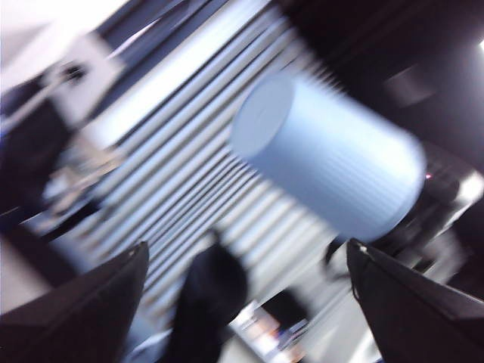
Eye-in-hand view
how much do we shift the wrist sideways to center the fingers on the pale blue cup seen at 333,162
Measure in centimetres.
4.9cm to the right

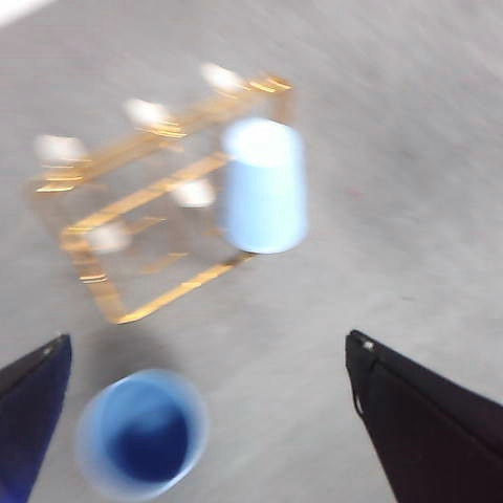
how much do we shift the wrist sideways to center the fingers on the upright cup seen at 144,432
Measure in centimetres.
5.5cm to the left

